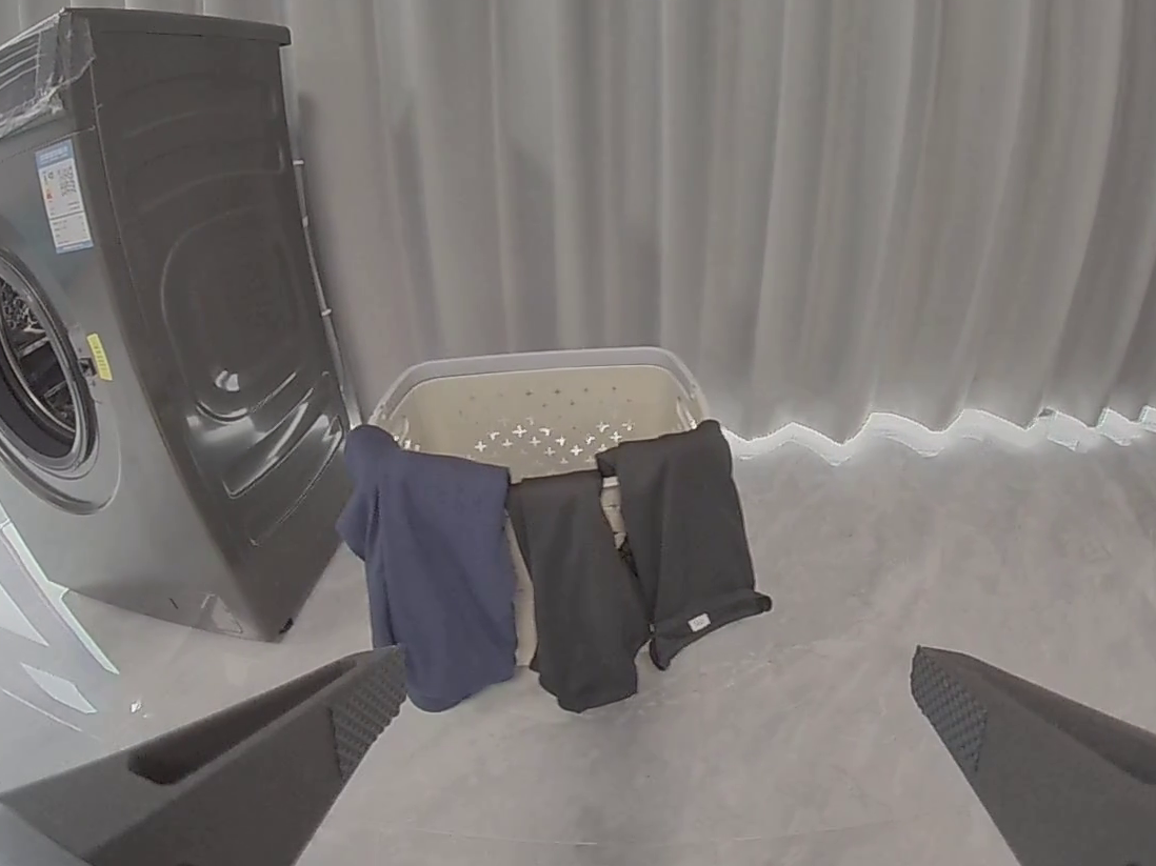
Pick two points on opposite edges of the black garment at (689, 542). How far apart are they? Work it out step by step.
Real size ≈ 12.5 cm
Edges: (633, 558), (745, 527)
Size in pixels = √((745 - 633)² + (558 - 527)²) = 116 px
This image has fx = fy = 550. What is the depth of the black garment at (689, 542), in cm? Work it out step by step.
Depth = focal length × real size / size in pixels = 550 × 12.5 / 116 = 59.3 cm
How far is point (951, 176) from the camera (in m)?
0.948
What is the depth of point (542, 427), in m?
0.790
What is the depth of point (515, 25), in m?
0.823
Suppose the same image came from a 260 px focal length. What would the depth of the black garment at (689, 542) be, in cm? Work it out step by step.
Depth = focal length × real size / size in pixels = 260 × 12.5 / 116 = 28.0 cm
